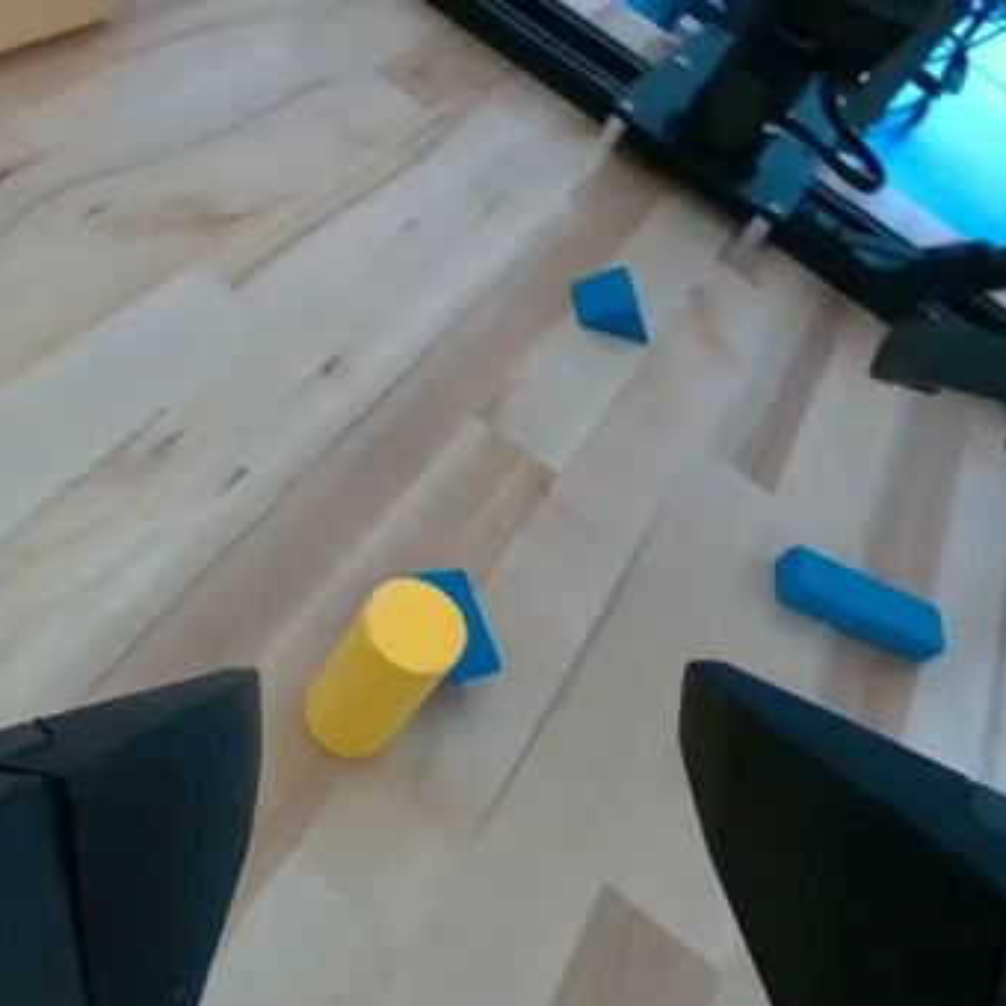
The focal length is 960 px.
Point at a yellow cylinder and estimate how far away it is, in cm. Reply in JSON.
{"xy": [403, 646], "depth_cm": 26.0}
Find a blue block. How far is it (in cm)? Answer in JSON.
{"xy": [841, 596], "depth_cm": 40.9}
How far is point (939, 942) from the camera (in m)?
0.06
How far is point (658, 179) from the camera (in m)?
0.59
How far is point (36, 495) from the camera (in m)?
0.32
